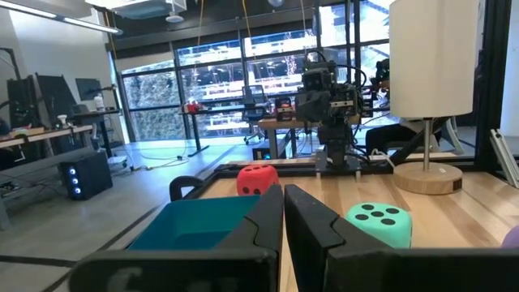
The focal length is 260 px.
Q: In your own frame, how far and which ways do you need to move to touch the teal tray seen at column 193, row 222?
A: left by 14.1 cm, down by 25.0 cm and forward by 32.7 cm
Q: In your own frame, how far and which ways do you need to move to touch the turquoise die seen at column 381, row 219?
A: right by 14.9 cm, down by 15.2 cm and forward by 19.8 cm
